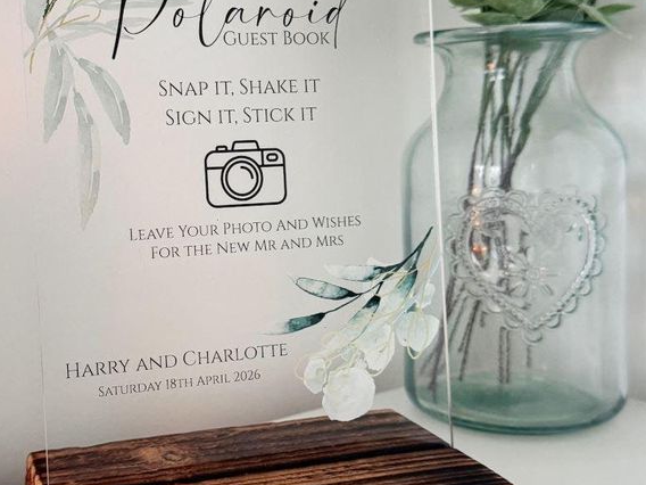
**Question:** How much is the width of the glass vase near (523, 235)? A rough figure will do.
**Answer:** ~9 centimeters

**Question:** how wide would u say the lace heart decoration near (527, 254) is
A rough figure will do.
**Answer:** ~7 centimeters

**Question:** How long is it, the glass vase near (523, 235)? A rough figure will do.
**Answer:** ~17 centimeters

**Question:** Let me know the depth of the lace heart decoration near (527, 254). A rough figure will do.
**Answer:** ~66 centimeters

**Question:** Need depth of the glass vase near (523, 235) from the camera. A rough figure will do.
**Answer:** ~66 centimeters

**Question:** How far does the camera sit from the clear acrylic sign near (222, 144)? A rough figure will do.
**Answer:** ~55 centimeters

